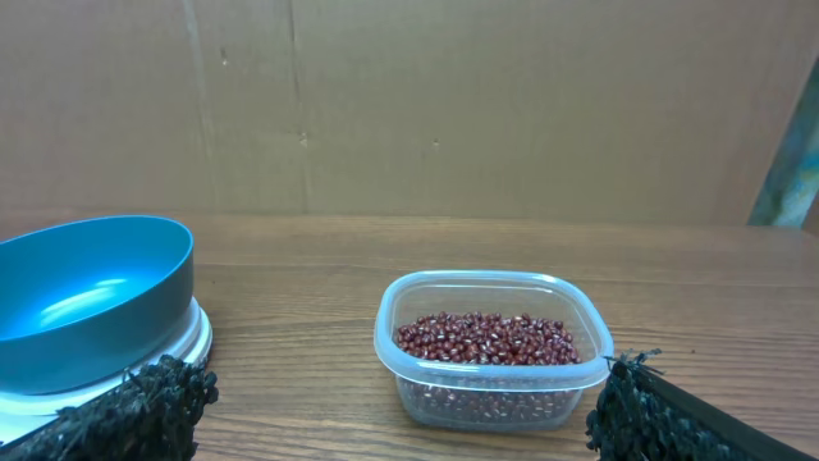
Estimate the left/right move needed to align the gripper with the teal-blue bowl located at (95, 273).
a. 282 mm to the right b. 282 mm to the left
b
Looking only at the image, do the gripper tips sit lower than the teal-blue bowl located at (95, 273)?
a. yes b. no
a
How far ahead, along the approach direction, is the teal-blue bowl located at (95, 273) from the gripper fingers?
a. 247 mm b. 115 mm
a
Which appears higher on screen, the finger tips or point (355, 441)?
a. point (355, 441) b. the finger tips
b
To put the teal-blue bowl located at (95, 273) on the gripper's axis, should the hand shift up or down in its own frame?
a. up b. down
b
